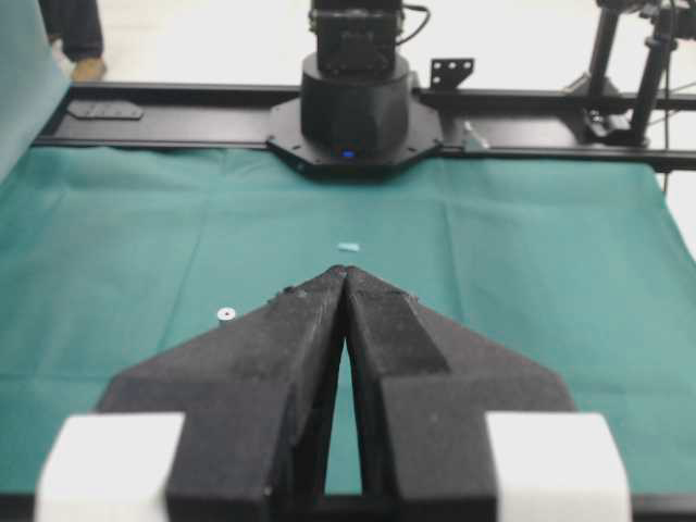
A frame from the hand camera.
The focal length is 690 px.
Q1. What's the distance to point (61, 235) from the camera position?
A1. Approx. 61.3 centimetres.

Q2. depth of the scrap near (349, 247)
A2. Approx. 61.6 centimetres.

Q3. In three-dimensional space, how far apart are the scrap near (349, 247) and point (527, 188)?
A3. Approx. 21.9 centimetres.

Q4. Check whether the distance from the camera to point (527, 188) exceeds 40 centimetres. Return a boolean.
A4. True

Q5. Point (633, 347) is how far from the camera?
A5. Approx. 52.9 centimetres.

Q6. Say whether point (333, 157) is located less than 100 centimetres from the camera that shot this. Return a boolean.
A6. True

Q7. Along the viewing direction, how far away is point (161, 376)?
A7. Approx. 6.4 centimetres.

